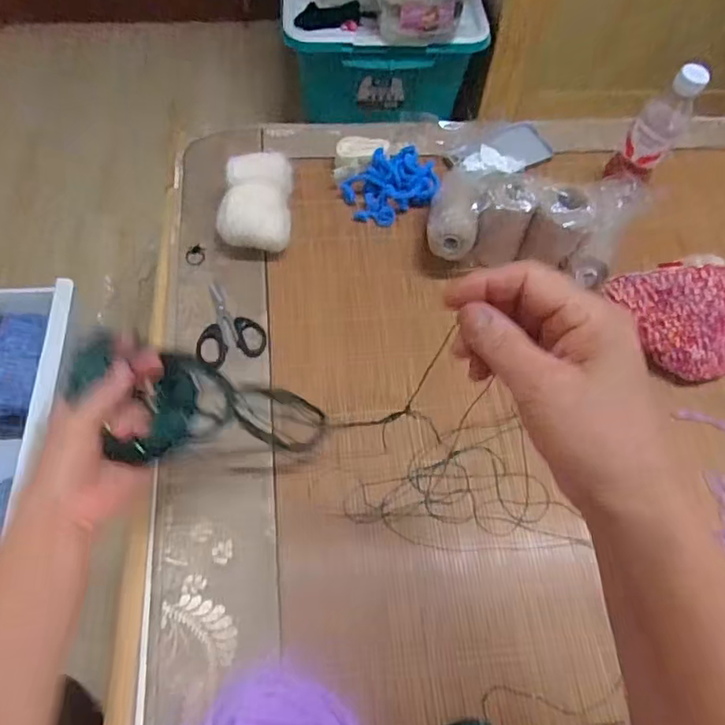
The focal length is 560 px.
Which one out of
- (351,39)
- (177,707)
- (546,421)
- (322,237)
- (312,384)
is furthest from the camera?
(351,39)

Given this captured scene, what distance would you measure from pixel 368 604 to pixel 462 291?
354 millimetres

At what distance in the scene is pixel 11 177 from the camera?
1577mm

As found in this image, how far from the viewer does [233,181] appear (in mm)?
659

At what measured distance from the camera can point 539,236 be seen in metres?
0.65

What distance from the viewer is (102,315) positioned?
97.9cm

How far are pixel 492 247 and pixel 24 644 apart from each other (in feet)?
1.85

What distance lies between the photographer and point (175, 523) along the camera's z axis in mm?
539

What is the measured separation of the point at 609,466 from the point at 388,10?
127.0 centimetres

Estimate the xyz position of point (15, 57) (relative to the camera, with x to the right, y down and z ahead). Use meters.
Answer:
(-1.021, -0.895, 1.616)

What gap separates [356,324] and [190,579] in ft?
1.06

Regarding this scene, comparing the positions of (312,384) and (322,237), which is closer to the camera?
(312,384)

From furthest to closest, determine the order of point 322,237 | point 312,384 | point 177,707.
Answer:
point 322,237 → point 312,384 → point 177,707

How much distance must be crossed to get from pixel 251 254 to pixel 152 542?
0.35m

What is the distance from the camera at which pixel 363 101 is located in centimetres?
136.5

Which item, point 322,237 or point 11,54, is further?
point 11,54

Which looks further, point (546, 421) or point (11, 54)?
point (11, 54)

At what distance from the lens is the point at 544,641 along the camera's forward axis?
50.9cm

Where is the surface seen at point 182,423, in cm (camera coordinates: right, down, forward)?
(-13.6, 4.6, 41.7)

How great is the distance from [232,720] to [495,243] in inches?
21.03

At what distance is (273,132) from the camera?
820 mm

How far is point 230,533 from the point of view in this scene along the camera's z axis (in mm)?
536

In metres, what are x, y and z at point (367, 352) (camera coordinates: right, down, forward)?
(0.006, -0.011, 0.638)
